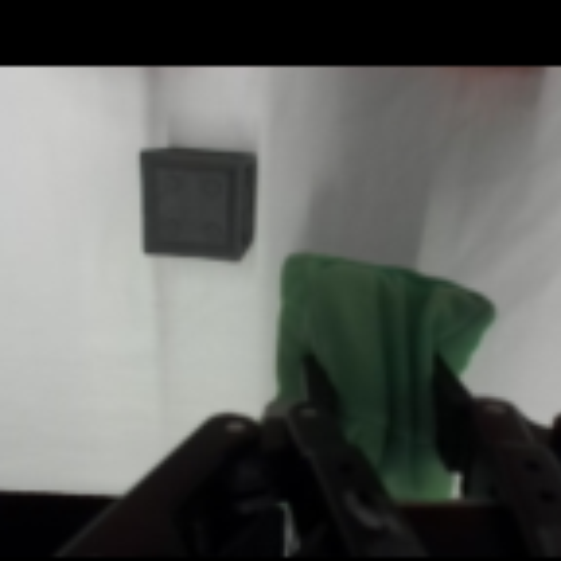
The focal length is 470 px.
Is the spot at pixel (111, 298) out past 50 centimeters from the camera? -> No.
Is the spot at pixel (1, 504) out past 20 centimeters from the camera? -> Yes.
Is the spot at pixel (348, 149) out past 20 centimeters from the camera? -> Yes.
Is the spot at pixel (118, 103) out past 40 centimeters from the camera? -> No.
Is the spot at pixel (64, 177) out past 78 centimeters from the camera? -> No.
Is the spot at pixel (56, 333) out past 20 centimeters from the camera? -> Yes.
